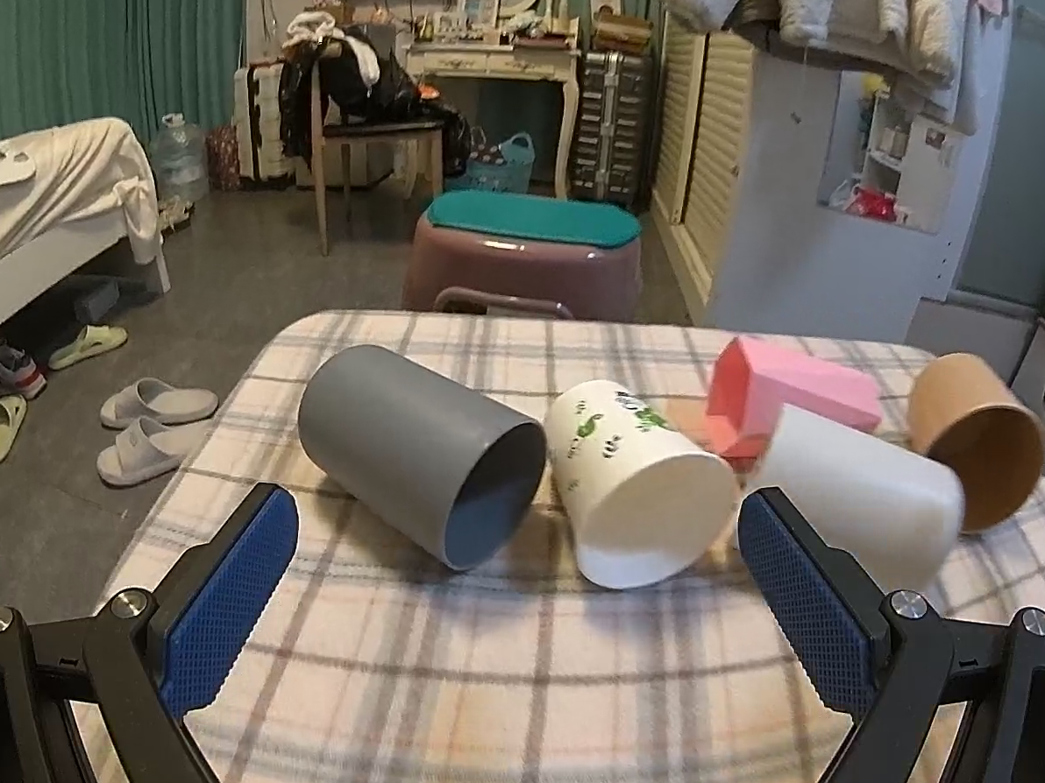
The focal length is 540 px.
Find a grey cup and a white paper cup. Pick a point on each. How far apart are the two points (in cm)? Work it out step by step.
Grey cup: at (451, 466), depth ≈ 19.1 cm
White paper cup: at (646, 497), depth ≈ 19.4 cm
Offset across the image ≈ 7.4 cm
Depth offset = 19.4 - 19.1 = 0.3 cm
Distance = √(offset across the image² + depth offset²) = √(7.4² + 0.3²) = 7.4 cm
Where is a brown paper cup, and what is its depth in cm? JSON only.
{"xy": [967, 399], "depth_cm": 21.6}
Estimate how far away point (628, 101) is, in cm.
206.5
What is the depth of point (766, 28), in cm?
81.7
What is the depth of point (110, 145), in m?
1.112
